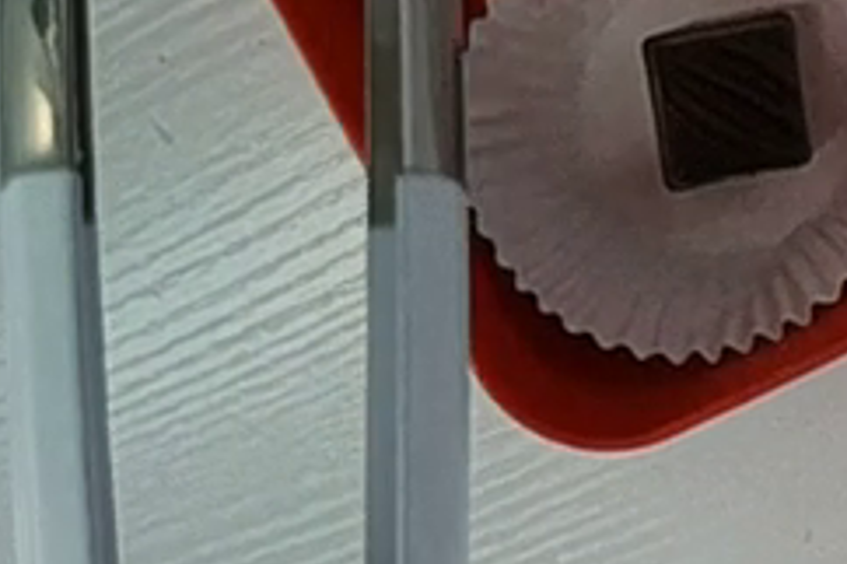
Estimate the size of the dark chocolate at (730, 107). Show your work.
Actual size ≈ 2.6 cm
Endpoints: (717, 22), (741, 178)
Size in pixels = √((741 − 717)² + (178 − 22)²) = 158 px
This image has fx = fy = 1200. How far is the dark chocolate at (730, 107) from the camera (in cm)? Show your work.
Depth = focal length × actual size ÷ size in pixels = 1200 × 2.6 ÷ 158 = 19.7 cm
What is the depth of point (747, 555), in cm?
20.6
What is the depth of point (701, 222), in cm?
19.3
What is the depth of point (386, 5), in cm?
6.8
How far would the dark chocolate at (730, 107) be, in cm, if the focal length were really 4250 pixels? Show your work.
Depth = focal length × actual size ÷ size in pixels = 4250 × 2.6 ÷ 158 = 69.9 cm
